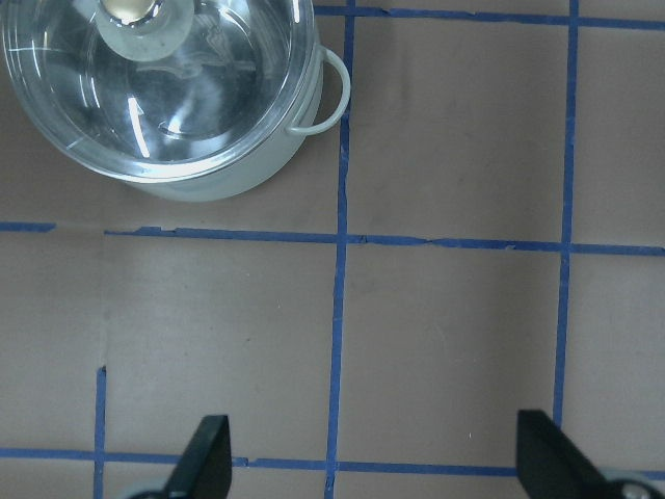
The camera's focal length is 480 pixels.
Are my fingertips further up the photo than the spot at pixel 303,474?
yes

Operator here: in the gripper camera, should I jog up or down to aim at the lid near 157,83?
up

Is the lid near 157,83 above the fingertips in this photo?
yes

